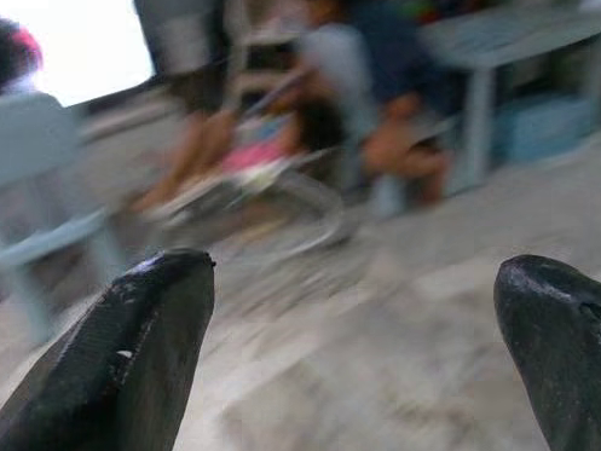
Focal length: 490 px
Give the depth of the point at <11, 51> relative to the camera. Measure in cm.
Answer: 109.3
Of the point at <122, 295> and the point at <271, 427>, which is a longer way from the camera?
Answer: point at <271, 427>
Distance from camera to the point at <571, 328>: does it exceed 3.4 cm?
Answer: yes
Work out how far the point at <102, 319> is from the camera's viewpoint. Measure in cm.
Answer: 7.0
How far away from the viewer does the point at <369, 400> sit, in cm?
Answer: 99.4
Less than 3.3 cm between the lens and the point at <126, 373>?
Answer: no
